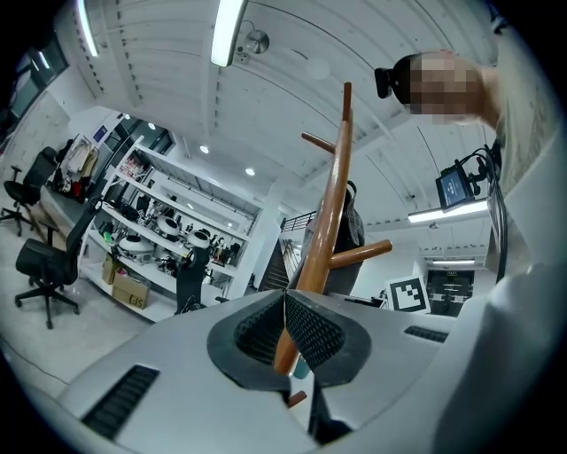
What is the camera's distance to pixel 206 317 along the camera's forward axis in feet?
0.22

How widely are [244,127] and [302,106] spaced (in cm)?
96.7

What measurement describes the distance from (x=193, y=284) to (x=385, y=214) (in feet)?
10.97

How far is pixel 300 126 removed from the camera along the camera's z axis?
147.1 centimetres

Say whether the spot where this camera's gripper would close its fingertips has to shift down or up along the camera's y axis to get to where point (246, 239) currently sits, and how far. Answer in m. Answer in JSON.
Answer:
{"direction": "down", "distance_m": 0.112}

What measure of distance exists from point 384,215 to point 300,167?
2.02 metres

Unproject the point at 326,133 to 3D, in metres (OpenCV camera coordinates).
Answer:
(0.560, -1.152, 1.437)

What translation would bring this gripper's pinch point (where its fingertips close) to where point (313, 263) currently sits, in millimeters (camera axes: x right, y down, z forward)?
(30, -7, 47)

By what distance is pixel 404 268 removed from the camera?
8.977 feet

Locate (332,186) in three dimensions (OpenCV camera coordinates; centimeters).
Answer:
(7.8, -5.9, 19.3)

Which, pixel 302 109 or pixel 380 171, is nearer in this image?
pixel 302 109

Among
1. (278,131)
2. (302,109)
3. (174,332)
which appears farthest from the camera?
(278,131)

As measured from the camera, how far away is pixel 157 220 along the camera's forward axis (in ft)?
4.34

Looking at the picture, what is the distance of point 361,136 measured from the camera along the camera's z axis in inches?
50.59

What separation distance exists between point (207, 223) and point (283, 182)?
4.787ft

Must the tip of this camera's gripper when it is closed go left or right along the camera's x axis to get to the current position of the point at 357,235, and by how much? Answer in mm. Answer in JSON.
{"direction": "right", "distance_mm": 150}

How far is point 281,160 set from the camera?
7.194 feet

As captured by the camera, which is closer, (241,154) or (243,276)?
(243,276)

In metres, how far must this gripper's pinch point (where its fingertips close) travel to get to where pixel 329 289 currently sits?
0.20

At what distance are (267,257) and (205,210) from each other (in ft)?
15.21

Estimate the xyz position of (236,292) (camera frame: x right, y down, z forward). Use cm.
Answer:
(-63.4, 95.0, 175.0)

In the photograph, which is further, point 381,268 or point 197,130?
point 381,268

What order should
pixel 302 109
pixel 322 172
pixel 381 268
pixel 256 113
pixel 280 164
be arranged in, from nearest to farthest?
pixel 302 109 < pixel 256 113 < pixel 322 172 < pixel 280 164 < pixel 381 268

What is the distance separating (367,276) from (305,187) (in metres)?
3.37

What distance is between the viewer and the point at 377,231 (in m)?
2.79

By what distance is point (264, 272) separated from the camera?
13.276ft

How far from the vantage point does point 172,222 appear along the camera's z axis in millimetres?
1490
